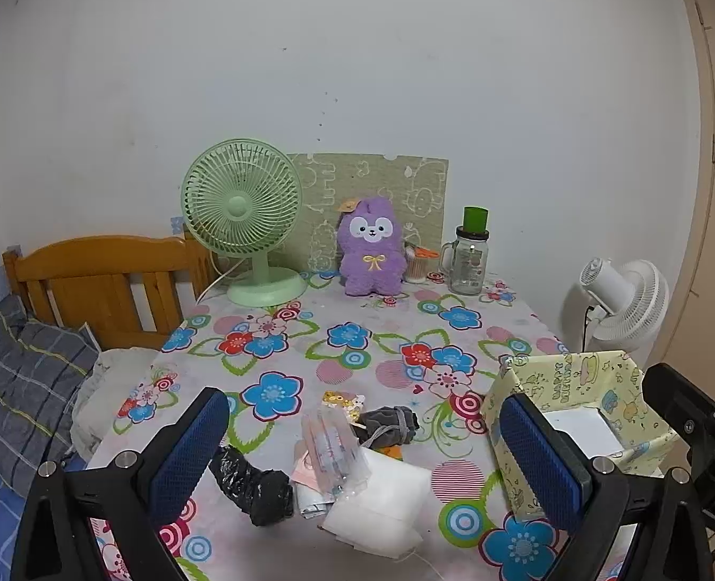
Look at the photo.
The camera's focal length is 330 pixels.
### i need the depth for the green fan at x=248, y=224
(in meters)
0.532 meters.

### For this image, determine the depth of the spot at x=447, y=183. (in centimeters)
74.1 centimeters.

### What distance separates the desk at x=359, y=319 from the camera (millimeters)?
599 millimeters.

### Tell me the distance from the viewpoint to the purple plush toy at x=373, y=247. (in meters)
0.675 meters.

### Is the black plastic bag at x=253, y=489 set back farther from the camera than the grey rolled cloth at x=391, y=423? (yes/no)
No.

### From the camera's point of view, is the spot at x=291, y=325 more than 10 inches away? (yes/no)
Yes.

